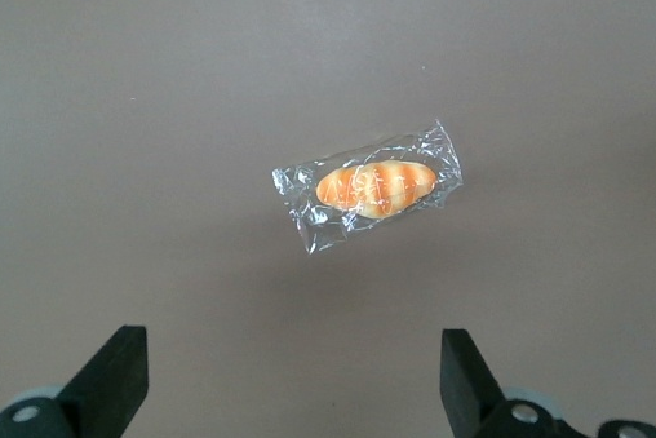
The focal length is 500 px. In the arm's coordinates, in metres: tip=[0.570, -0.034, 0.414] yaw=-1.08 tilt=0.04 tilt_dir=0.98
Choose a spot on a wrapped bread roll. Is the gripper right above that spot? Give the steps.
Wrapped bread roll: at (373, 189)
Where the gripper would land: (321, 149)
Offset right in the image ≈ 0.056 m
Offset up in the image ≈ -0.040 m
Image right, in the arm's axes = (cos(yaw), sin(yaw)) = (cos(-1.08), sin(-1.08)) = (0.471, -0.882)
Image up, in the arm's axes = (-sin(yaw), cos(yaw)) = (0.882, 0.471)
Move = offset right * image right + offset up * image up = 0.056 * (0.471, -0.882) + (-0.040) * (0.882, 0.471) = (-0.009, -0.068) m
Target = tip + move = (0.570, -0.034) + (-0.009, -0.068) = (0.561, -0.102) m
Length of the move = sqrt((-0.009)^2 + (-0.068)^2) = 0.069 m
Lined up (within 0.02 m)? 0.069 >= 0.02, so no
